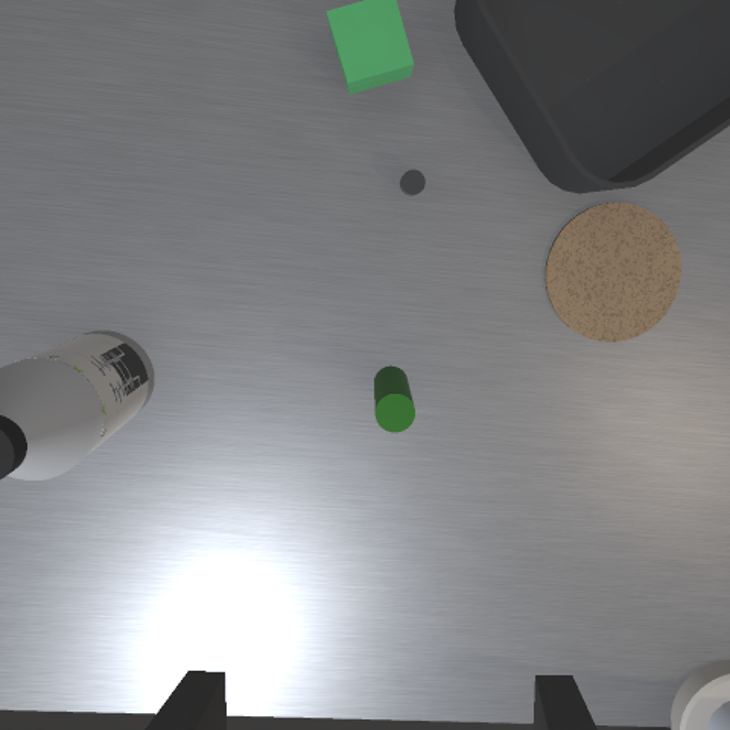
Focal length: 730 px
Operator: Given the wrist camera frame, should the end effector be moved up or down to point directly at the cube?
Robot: up
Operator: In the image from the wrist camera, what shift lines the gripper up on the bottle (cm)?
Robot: 17.7 cm to the left, 2.4 cm up
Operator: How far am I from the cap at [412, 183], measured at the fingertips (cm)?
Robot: 35.9 cm
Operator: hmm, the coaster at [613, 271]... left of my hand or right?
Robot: right
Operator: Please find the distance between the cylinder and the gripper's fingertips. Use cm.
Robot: 27.8 cm
